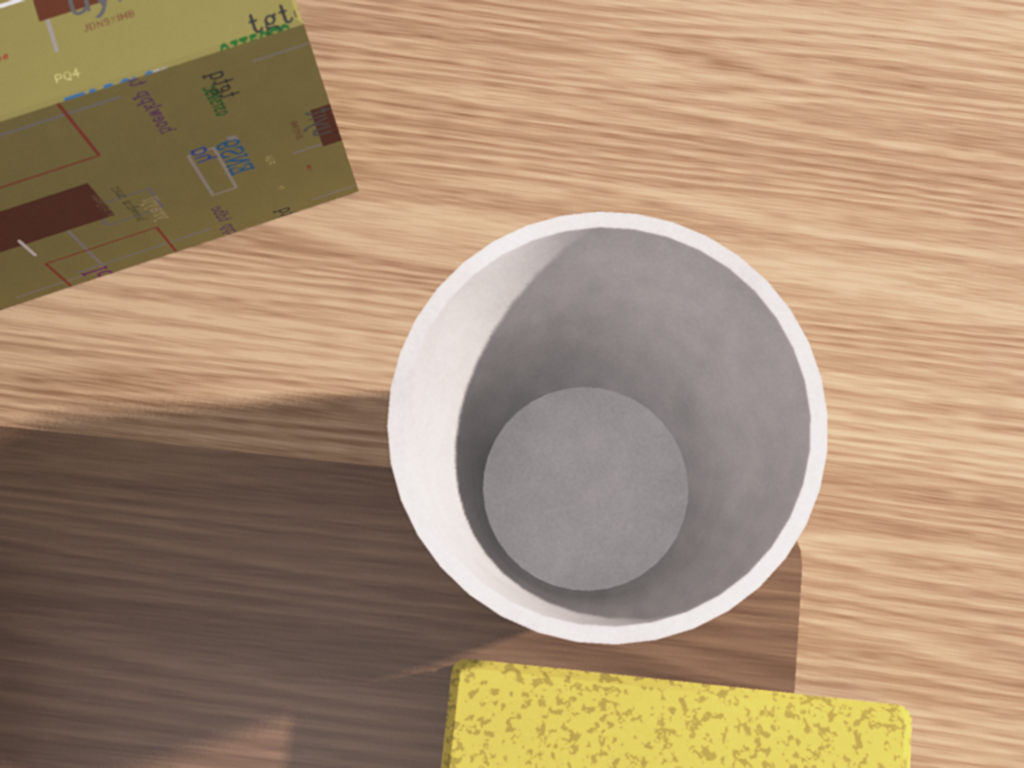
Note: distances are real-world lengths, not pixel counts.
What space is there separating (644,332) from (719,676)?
0.291ft

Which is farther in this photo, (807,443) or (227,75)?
(227,75)

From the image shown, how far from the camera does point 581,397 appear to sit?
0.336 m

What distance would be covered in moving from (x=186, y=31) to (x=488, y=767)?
0.164 meters

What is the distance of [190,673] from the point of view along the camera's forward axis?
1.069ft

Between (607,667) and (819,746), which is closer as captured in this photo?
(819,746)

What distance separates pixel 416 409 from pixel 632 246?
0.172 ft

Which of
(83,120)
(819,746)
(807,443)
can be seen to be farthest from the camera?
(819,746)

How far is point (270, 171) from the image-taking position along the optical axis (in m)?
0.321

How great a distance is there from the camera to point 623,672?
1.067 ft

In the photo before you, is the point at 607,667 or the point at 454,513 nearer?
the point at 454,513

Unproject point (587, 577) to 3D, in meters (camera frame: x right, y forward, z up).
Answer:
(0.018, 0.326, -0.047)

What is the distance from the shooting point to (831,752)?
29.0cm

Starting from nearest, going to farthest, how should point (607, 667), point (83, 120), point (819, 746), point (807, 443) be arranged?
point (807, 443) → point (83, 120) → point (819, 746) → point (607, 667)

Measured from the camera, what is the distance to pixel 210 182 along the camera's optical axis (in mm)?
316

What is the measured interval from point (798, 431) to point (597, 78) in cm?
14.3

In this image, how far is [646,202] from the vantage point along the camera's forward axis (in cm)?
35.1

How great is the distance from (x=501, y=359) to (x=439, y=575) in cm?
6.3

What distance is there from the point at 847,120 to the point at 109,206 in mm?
189

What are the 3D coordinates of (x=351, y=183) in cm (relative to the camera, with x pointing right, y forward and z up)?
(-4.1, 34.5, 5.1)

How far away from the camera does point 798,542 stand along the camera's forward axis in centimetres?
33.2

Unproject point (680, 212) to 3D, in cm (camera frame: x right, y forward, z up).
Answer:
(4.4, 35.1, 4.5)

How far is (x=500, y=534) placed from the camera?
0.329m
